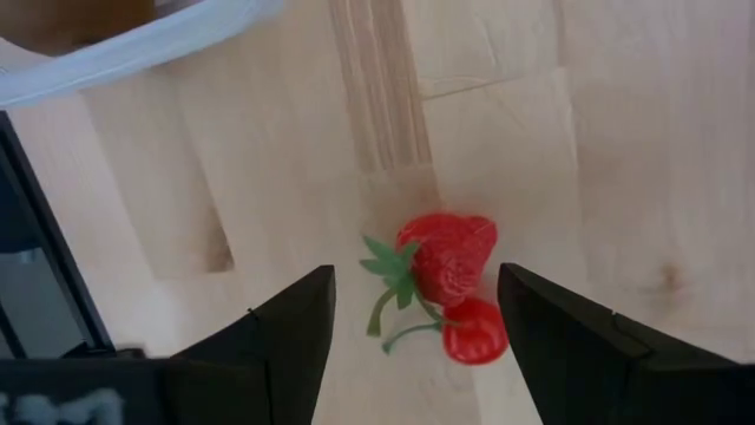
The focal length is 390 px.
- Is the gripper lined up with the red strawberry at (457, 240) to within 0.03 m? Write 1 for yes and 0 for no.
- 1
